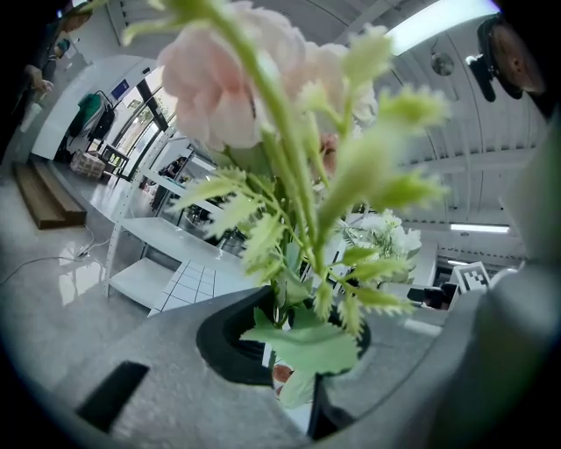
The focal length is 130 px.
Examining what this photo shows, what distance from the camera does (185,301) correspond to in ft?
0.89

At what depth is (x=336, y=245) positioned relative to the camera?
5.529 feet

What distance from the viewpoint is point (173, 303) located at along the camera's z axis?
0.24m

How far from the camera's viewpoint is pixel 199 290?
1.147 ft

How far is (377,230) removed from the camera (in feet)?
0.85

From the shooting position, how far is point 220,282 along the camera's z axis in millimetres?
466
